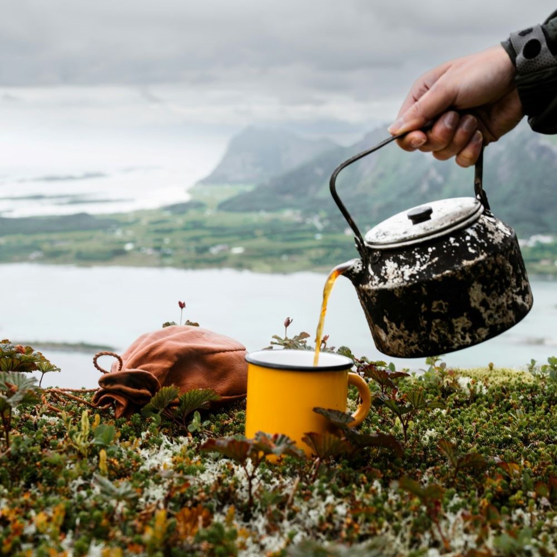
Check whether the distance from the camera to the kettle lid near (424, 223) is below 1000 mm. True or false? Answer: true
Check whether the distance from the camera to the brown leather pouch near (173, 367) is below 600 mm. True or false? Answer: false
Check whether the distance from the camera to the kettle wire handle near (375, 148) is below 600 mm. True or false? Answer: false
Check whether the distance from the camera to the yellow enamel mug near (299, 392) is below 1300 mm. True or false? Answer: true
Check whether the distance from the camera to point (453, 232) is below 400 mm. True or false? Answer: false
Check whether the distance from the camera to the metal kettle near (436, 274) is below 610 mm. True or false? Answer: false
